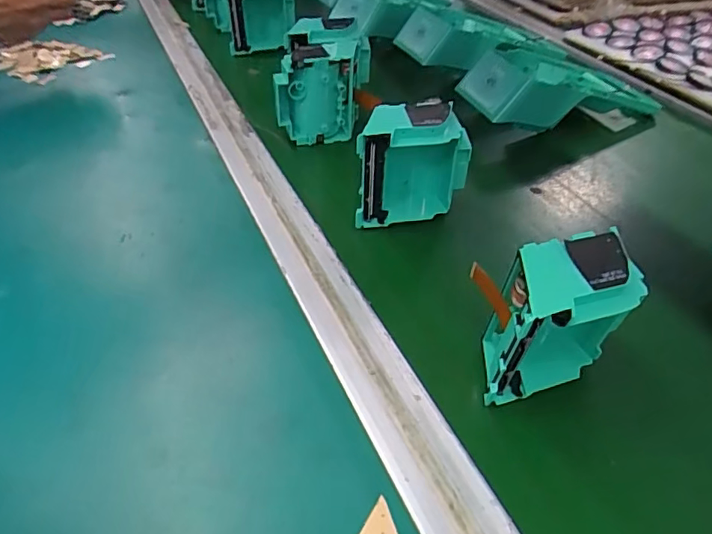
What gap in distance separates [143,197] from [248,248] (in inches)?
3.86

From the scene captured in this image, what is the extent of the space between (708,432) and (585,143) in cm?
25.6

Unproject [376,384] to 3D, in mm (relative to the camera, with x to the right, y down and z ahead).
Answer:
(11, 61, 278)

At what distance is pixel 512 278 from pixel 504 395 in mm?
63

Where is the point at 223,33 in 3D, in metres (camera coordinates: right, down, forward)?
(-0.162, -0.286, 0.661)

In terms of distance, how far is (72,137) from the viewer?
0.482 metres

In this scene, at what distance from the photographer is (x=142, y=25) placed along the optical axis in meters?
0.683

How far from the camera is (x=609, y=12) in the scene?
0.671 metres

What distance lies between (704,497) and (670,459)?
1.19 inches

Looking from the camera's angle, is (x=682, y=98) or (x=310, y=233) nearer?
(x=310, y=233)

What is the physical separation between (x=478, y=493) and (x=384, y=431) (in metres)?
0.049

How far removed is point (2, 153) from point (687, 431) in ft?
1.901

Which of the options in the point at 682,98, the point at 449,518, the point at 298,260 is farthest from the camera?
the point at 682,98

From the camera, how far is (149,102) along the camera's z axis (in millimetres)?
506

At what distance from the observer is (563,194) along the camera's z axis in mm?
445

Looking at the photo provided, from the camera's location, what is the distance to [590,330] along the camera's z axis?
284 millimetres

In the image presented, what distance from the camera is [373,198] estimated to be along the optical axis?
37.3cm

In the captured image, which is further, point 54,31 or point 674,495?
point 54,31

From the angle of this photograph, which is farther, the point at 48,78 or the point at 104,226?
the point at 48,78

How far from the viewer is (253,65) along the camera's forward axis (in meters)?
0.605

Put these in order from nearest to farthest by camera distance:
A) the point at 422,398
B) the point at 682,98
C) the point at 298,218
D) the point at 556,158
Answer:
the point at 422,398, the point at 298,218, the point at 556,158, the point at 682,98

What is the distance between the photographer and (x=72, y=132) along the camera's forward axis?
19.29 inches

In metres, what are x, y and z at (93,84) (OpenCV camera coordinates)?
(-0.275, -0.190, 0.565)
